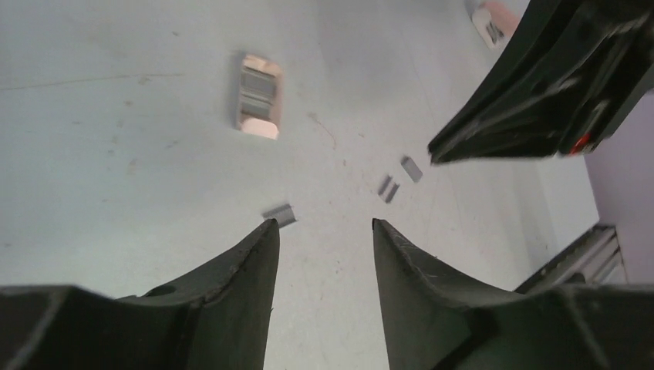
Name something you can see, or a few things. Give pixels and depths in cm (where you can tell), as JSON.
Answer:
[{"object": "staples", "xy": [278, 216]}, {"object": "desk", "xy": [116, 153], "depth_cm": 21.4}]

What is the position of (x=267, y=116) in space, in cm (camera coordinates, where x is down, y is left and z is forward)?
(-5.7, 5.1, 27.3)

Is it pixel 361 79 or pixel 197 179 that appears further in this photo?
pixel 361 79

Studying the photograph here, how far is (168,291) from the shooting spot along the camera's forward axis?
0.071 metres

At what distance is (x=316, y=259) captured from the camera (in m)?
0.285

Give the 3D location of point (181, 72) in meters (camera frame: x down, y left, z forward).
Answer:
(-0.084, 0.109, 0.244)

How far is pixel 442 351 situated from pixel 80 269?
8.53 inches

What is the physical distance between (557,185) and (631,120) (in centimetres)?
22.0

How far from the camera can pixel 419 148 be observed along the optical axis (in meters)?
0.379

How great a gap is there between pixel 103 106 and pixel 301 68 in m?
0.162

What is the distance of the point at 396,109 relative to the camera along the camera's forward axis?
0.367m

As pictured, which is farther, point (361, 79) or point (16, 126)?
point (361, 79)

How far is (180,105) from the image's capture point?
0.240 m

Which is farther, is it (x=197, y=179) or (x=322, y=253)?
(x=322, y=253)

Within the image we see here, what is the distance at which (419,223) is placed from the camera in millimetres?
361

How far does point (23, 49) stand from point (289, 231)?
0.674ft

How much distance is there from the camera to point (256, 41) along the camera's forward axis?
0.924ft

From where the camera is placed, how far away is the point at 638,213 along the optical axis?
64.1cm
